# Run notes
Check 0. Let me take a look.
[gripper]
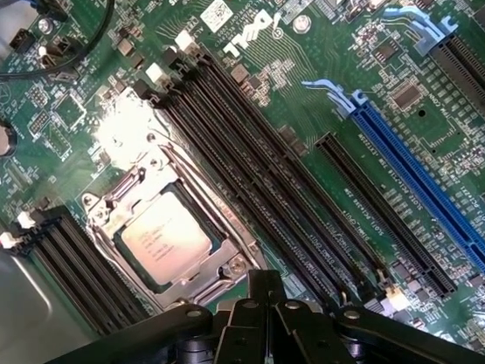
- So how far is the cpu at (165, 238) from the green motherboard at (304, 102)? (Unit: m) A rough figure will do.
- 0.10 m.
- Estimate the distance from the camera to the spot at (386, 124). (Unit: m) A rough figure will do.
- 0.15 m.
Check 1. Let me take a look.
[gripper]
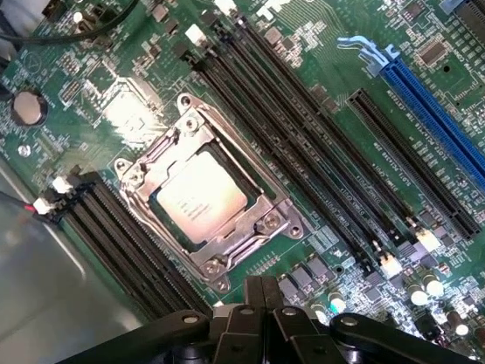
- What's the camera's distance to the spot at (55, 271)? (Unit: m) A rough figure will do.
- 0.20 m.
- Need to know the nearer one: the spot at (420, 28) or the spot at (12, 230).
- The spot at (420, 28).
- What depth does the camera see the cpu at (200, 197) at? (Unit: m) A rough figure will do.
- 0.19 m.
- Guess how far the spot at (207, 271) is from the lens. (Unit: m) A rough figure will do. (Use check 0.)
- 0.18 m.
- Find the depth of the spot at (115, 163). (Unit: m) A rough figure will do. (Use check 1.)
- 0.21 m.
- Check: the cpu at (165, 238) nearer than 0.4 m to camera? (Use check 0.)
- Yes.
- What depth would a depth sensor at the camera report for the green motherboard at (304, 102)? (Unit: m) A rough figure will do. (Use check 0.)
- 0.16 m.
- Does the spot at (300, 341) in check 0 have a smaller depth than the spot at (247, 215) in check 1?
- Yes.
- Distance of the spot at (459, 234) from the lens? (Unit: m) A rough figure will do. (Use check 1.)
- 0.17 m.
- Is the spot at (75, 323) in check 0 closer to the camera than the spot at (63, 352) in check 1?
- No.
